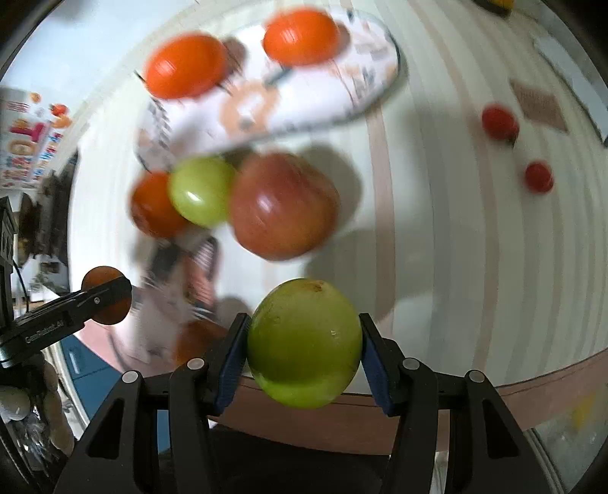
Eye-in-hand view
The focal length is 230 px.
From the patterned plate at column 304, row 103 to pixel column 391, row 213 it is 10.6 cm.
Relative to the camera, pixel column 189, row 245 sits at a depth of 20.0 cm.
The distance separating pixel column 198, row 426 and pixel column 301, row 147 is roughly 17.5 cm.
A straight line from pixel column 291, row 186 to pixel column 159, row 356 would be 25.3 cm long.
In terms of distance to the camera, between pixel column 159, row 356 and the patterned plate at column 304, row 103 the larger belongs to pixel column 159, row 356.
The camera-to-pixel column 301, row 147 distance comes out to 16.3 cm.
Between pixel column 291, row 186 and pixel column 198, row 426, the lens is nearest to pixel column 198, row 426.
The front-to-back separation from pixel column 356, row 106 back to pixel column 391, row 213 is 2.3 cm.
